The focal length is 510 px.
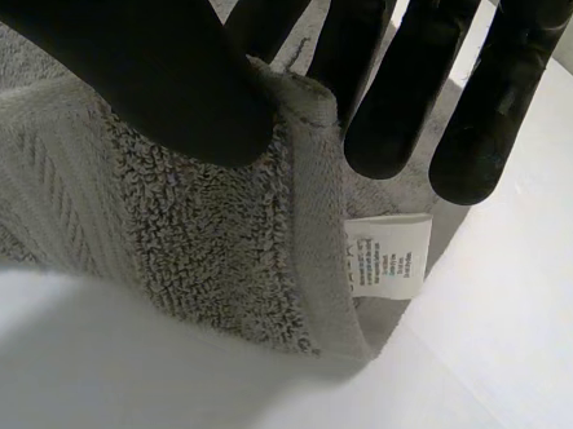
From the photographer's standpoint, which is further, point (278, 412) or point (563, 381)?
point (563, 381)

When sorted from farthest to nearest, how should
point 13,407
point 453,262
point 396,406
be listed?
point 453,262 > point 396,406 > point 13,407

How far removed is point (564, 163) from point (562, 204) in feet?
0.248

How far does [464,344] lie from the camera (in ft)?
0.779

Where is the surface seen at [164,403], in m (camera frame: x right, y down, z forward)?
(-0.038, 0.059, 0.163)

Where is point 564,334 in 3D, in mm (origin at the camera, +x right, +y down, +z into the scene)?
(154, 66, 279)

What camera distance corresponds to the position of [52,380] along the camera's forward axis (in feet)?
0.499

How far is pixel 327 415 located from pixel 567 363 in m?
0.155

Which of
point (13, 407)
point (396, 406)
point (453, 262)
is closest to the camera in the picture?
point (13, 407)

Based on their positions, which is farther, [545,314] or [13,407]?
[545,314]

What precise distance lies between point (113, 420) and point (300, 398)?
2.51 inches

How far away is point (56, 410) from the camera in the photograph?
0.149 meters

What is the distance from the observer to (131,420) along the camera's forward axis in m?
0.157

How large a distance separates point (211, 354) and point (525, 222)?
0.796 ft

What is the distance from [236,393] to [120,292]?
51mm

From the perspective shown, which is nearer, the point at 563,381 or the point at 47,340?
the point at 47,340

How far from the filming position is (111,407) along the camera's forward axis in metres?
0.156

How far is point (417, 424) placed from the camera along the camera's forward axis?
0.201m

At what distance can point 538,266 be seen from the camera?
0.306 m

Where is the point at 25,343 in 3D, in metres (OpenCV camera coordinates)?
(-0.077, 0.038, 0.153)

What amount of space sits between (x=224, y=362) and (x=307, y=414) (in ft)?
0.115

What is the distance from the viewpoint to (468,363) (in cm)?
23.2

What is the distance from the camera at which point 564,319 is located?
287 mm
